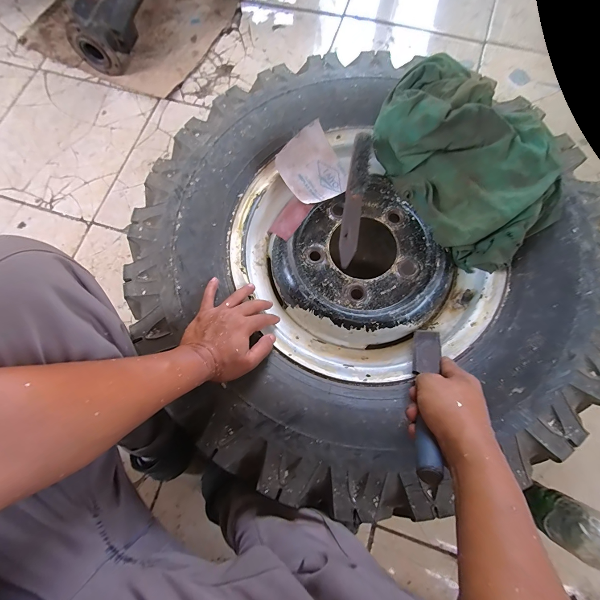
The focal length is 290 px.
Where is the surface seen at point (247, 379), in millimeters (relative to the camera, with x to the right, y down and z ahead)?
(-74, 111, 409)

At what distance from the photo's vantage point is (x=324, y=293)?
1.602 ft

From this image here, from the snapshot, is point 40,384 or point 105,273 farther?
point 105,273

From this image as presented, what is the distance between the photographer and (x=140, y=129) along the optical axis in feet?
2.56

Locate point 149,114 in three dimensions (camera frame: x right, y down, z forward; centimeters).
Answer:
(-40.7, -50.2, 79.3)

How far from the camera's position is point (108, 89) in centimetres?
82.5

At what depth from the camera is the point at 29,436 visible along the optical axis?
19.2 cm

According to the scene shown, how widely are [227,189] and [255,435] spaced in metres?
0.39

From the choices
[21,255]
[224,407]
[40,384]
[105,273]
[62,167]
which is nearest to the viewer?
[40,384]

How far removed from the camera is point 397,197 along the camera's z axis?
1.708 ft

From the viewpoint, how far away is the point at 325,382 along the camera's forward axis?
0.42 metres

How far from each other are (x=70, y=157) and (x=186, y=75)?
0.38 metres

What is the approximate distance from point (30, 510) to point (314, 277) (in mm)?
409

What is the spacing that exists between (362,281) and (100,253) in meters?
0.61

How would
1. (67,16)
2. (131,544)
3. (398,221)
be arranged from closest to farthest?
(131,544) < (398,221) < (67,16)

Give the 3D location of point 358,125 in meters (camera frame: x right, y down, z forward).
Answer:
(0.106, -0.317, 0.532)

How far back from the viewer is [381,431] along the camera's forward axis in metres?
0.38

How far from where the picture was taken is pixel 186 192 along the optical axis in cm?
47.6

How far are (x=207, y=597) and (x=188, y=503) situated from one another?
0.39m

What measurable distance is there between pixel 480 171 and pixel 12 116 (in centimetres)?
115.0

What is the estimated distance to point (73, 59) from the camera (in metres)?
0.85

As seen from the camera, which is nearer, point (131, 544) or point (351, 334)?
point (131, 544)

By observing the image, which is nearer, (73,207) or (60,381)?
(60,381)
